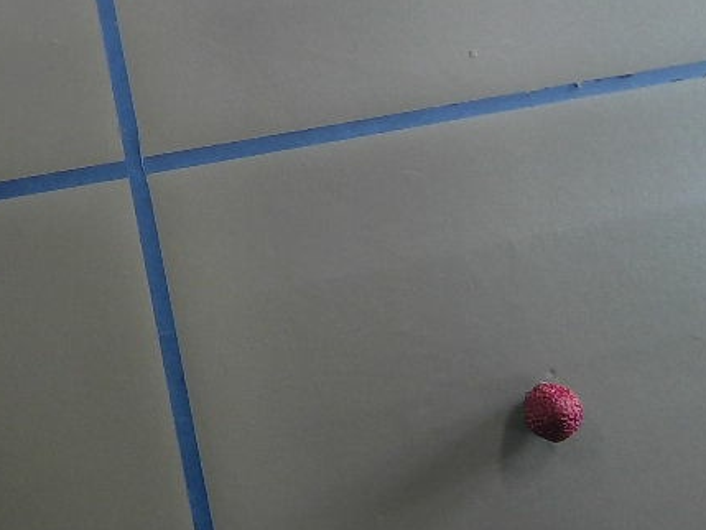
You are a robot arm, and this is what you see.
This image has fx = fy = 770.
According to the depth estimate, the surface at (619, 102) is 18.5 inches from the camera.
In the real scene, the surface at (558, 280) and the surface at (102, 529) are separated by 11.1 inches, point to point.
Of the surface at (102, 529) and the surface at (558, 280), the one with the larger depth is the surface at (558, 280).
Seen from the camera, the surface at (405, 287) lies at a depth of 17.0 inches.
